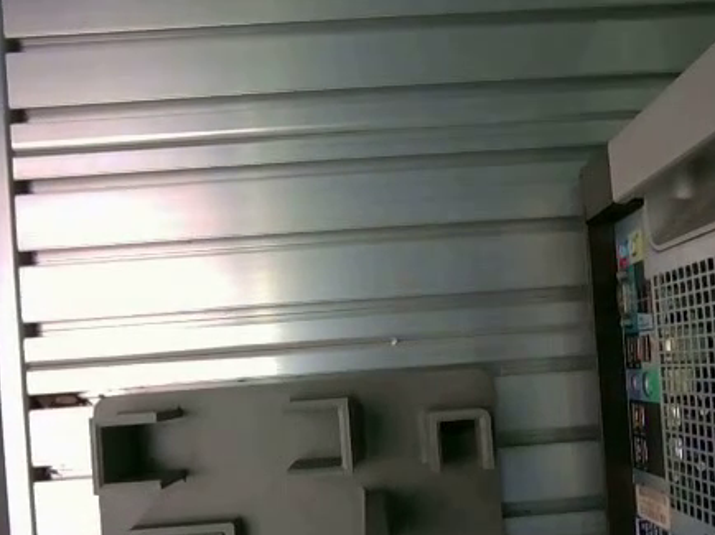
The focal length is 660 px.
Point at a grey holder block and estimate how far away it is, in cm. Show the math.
Position in the image: (455, 437)
Opposite edges: (423, 442), (492, 438)
Span in pixels = √((492 - 423)² + (442 - 438)²) = 69 px
True span ≈ 3.4 cm
Depth = focal length × true span / span in pixels = 660 × 3.4 / 69 = 32.5 cm
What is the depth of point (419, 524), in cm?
35.9
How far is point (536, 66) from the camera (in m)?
0.36
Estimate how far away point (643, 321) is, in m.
0.32
